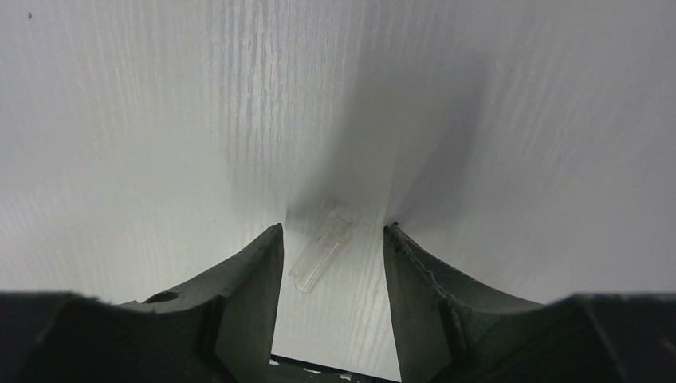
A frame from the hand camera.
the small translucent tubular cap depth (m): 0.158
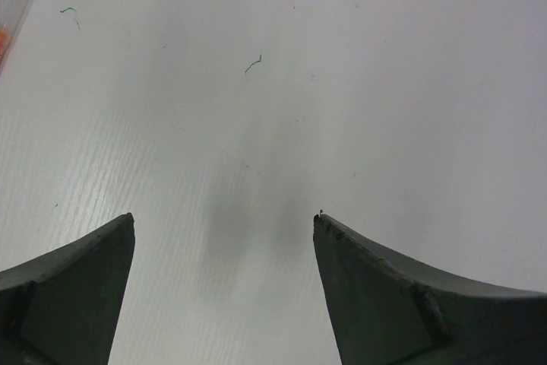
the translucent pen cap depth (m): 0.226
